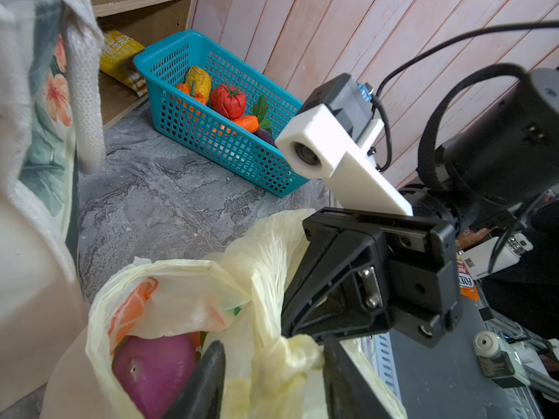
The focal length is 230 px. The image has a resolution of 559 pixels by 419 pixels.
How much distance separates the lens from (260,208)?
1.477 feet

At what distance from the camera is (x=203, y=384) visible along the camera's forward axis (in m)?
0.07

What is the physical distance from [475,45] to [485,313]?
2.008 feet

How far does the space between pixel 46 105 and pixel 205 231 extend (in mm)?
234

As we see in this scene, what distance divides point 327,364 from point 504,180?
150mm

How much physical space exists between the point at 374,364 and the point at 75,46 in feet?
1.57

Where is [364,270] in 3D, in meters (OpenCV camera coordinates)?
(0.050, 0.034, 0.140)

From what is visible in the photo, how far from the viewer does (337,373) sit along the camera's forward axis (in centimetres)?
7.3

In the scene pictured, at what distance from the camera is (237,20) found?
0.53m

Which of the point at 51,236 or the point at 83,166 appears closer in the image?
the point at 51,236

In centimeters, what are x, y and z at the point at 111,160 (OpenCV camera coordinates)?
(-25.2, -6.8, 34.6)

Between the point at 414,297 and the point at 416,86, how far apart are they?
0.58m

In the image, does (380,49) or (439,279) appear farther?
(380,49)

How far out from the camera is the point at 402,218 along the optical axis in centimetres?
14.3

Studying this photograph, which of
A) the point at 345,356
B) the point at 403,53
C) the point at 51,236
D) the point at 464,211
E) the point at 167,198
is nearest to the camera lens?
the point at 345,356

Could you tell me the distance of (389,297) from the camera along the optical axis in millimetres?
150

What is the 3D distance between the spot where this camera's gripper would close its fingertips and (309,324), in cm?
6.3

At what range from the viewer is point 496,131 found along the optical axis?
144 mm

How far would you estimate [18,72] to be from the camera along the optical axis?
69mm

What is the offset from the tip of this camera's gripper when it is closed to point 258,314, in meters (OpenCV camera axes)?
(-0.008, -0.003, 0.027)

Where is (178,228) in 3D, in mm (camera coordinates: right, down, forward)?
(-148, 27, 339)

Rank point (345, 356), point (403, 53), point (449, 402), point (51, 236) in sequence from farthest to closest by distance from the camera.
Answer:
1. point (403, 53)
2. point (449, 402)
3. point (51, 236)
4. point (345, 356)

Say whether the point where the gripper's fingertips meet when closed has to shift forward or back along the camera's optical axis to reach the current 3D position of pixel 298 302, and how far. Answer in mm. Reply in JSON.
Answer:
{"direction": "forward", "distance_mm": 42}

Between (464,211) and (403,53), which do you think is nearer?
(464,211)

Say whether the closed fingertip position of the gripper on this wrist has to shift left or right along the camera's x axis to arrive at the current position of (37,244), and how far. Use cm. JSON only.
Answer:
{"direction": "left", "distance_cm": 11.7}

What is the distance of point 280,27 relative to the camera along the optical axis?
532 mm

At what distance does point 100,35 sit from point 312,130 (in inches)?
4.54
